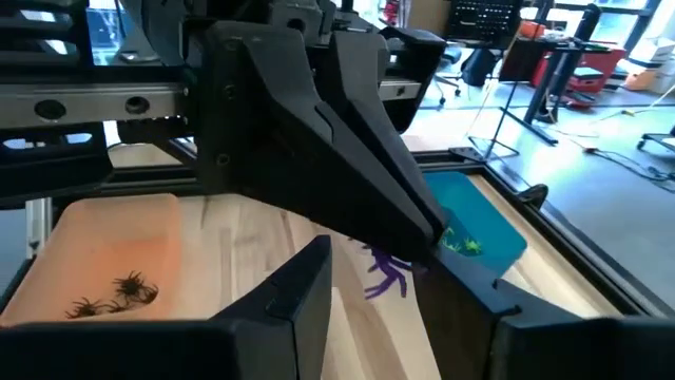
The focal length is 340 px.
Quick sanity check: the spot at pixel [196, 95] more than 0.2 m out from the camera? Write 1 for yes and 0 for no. 0
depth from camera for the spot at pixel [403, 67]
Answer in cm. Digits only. 18.1
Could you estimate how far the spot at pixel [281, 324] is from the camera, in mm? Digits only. 55
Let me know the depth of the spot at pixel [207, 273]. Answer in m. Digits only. 0.442
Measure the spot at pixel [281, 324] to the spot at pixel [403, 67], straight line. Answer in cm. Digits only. 15.9
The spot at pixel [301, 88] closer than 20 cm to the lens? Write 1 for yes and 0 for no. 1
